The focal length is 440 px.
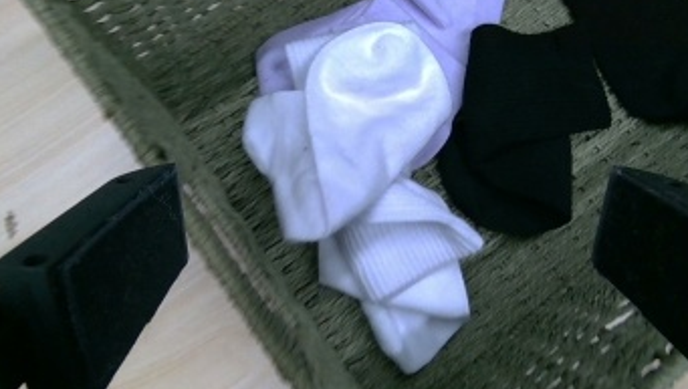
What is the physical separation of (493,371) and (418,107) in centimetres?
14.6

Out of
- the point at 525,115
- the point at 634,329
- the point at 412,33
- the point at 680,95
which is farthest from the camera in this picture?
the point at 680,95

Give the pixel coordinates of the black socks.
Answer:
[527,130]

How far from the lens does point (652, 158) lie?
273 millimetres

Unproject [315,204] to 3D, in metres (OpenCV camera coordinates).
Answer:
(-0.012, 0.004, 0.189)

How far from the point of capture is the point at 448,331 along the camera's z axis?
244mm

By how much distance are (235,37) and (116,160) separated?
0.10 metres

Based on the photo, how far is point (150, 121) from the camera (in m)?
0.18

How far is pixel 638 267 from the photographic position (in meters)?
0.08

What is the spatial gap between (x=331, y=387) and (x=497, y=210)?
140 mm

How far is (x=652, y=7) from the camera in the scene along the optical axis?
27.4cm

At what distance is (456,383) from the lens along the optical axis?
0.817 feet

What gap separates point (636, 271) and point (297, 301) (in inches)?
7.54

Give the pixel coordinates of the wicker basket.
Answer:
[235, 242]

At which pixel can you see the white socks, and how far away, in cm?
[366, 160], 20.7 cm

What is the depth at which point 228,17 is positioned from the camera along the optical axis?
0.858ft

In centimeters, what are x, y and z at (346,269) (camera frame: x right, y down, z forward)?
(0.1, 3.9, 23.2)

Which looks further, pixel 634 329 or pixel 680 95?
pixel 680 95

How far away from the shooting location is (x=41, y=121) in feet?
0.88

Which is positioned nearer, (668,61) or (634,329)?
(634,329)
